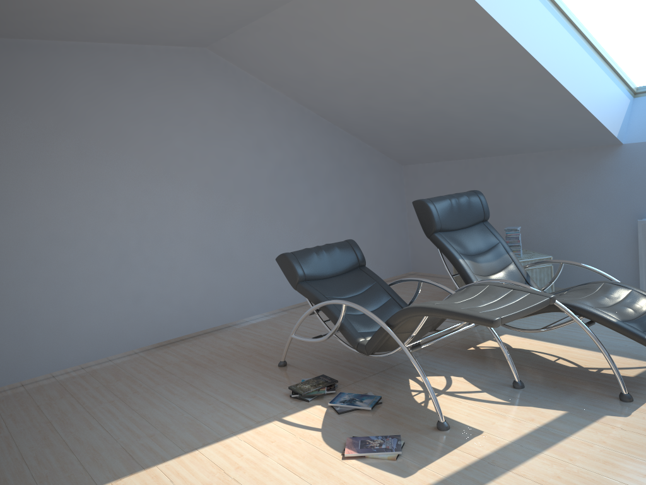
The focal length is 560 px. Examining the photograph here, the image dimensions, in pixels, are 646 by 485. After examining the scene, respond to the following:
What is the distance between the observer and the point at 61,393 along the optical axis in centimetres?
456

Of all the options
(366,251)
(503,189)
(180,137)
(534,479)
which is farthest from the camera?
(366,251)

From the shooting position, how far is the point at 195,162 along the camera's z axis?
576 centimetres

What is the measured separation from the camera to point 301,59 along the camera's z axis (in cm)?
544

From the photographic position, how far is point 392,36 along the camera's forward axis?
461 cm

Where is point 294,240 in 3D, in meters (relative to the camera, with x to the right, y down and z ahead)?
(-0.34, -0.02, 6.54)

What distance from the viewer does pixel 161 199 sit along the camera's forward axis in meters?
5.56

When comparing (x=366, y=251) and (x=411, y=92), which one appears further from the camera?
(x=366, y=251)

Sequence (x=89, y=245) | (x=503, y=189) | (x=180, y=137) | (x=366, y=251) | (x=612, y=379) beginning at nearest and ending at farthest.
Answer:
1. (x=612, y=379)
2. (x=89, y=245)
3. (x=180, y=137)
4. (x=503, y=189)
5. (x=366, y=251)

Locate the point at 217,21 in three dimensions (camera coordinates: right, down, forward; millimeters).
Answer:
(-917, -1919, 4856)

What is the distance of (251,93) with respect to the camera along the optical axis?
6.12 m

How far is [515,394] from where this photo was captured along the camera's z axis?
3.63m

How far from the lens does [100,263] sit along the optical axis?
206 inches

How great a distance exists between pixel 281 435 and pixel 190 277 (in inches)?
107

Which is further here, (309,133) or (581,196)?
(309,133)

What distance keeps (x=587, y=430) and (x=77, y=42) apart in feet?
16.5

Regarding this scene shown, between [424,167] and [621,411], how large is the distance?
4.49 m

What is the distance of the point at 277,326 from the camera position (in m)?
5.85

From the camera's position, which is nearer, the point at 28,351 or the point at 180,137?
the point at 28,351

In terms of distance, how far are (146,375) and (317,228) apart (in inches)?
108

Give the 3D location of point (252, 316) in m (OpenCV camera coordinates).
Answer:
(-0.79, 0.82, 6.23)

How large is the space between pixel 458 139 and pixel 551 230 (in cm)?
141

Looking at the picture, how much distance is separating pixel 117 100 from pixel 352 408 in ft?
11.8
